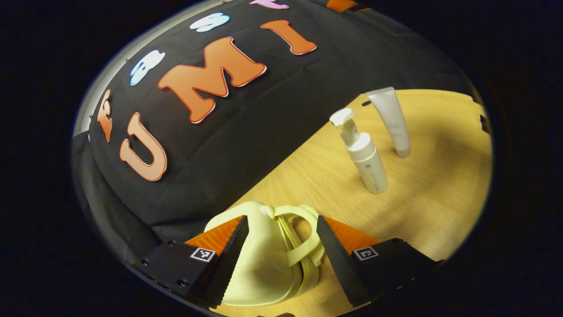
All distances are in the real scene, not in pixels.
Euclidean point column 238, row 250–point column 257, row 116: 57.9 centimetres
point column 238, row 250/point column 257, row 116 farther from lens: point column 257, row 116
sensor-to-point column 227, row 182 distance: 66.0 centimetres
sensor-to-point column 328, row 70 distance: 56.9 centimetres
point column 200, row 104/point column 282, row 95 farther from lens: point column 282, row 95
measured depth of point column 191, row 160: 56.0 centimetres
distance between point column 282, row 95 and point column 191, row 160: 53.8 centimetres
